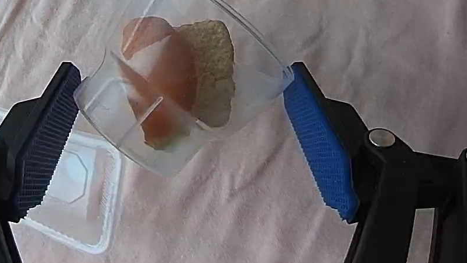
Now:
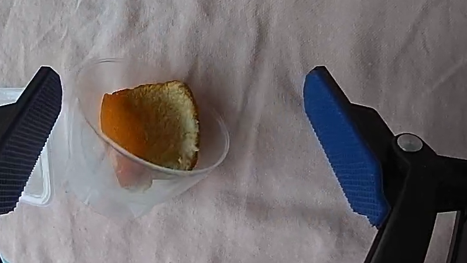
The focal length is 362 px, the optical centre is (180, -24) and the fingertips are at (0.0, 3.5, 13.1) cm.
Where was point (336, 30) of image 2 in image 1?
[413, 134]
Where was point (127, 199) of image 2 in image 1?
[178, 256]
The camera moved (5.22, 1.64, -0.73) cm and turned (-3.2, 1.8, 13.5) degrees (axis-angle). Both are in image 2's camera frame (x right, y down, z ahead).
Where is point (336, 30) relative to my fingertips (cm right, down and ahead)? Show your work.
In image 1: (413, 134)
Lens distortion: too large to triangulate
Estimated depth: about 14.8 cm
Right of the camera: about 6.9 cm
Down from the camera: about 2.4 cm
Offset = (right, down, depth) - fingertips = (6.9, 2.4, 14.8) - (0.0, 3.5, 13.1) = (6.9, -1.1, 1.7) cm
Between the fingers? no
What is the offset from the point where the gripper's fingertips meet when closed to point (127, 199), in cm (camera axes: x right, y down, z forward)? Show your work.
In image 1: (178, 256)
Lens distortion: too large to triangulate
Estimated depth: about 15.5 cm
Right of the camera: about -2.7 cm
Down from the camera: about 11.2 cm
Offset = (right, down, depth) - fingertips = (-2.7, 11.2, 15.5) - (0.0, 3.5, 13.1) = (-2.7, 7.7, 2.4) cm
Between the fingers? no
